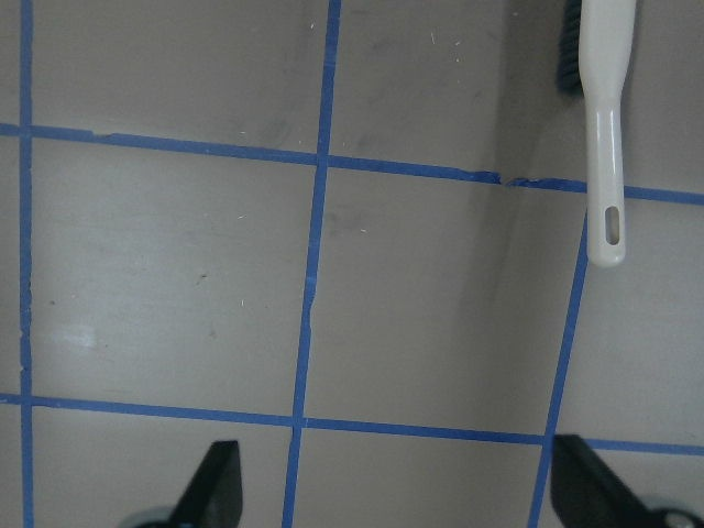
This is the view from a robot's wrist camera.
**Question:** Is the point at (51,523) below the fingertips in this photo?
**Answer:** yes

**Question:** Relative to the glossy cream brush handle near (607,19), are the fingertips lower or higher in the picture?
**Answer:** lower

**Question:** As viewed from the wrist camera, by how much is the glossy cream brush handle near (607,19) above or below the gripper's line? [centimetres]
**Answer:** 21.2 cm up

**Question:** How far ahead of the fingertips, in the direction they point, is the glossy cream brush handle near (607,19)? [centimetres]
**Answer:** 22.8 cm

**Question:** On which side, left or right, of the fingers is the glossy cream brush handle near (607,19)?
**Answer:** right

